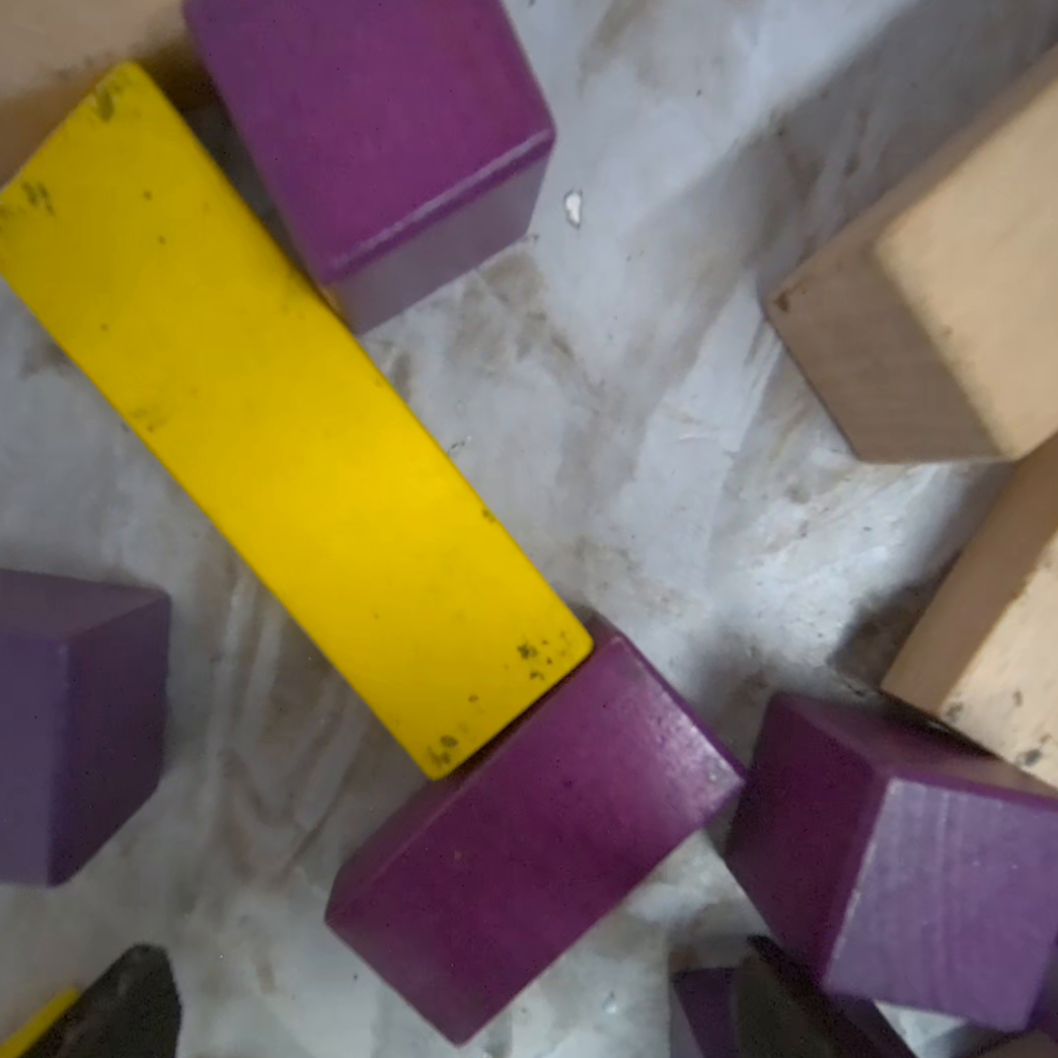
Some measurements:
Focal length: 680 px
Q1. I'm wondering whether the purple bar seen at [524, 842] is less wide than 40 millimetres. (yes/no)
A1. yes

Q2. I'm wondering whether the yellow bar seen at [119, 230] is less wide than 40 millimetres. (yes/no)
A2. yes

Q3. Depth to the yellow bar seen at [119, 230], please.
A3. approx. 81 millimetres

Q4. distance from camera to the purple bar seen at [524, 842]?
A4. approx. 94 millimetres

